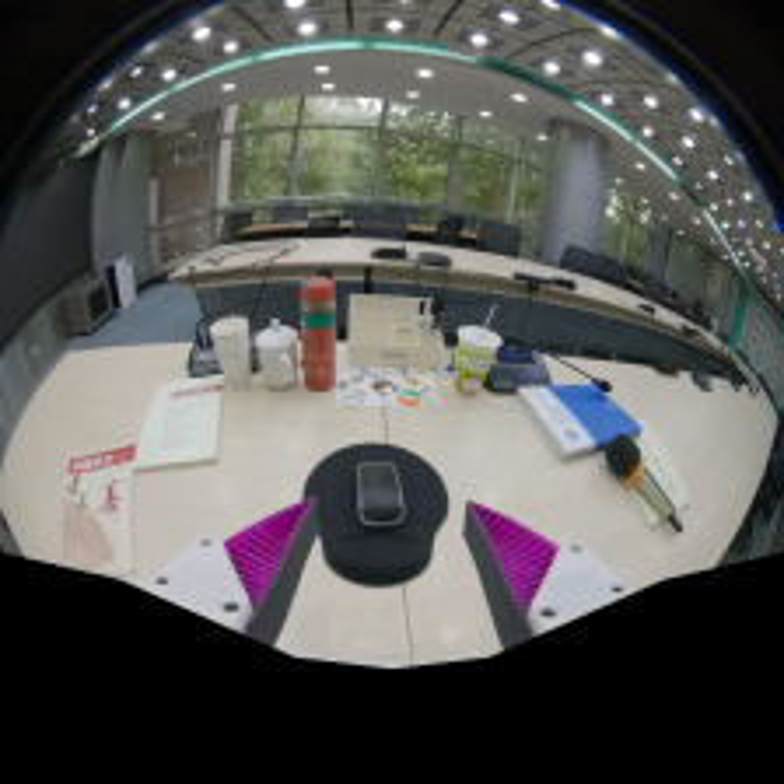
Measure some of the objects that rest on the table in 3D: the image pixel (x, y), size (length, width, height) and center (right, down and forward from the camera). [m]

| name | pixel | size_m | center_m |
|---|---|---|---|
| black mouse pad | [358, 554] | [0.232, 0.196, 0.015] | [-0.015, 0.159, 0.411] |

